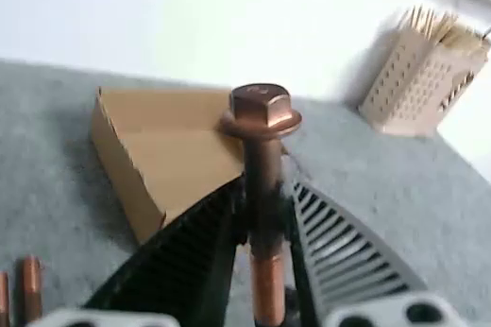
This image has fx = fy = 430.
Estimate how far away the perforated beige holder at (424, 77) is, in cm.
68.1
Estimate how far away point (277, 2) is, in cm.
53.7
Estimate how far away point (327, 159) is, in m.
0.547
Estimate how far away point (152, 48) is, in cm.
49.7
